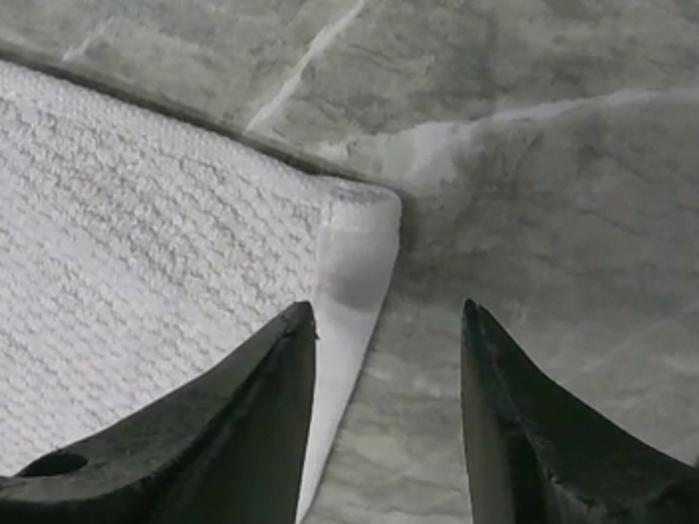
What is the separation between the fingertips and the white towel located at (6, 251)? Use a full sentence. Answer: Right now, the white towel is 9 cm from the gripper tips.
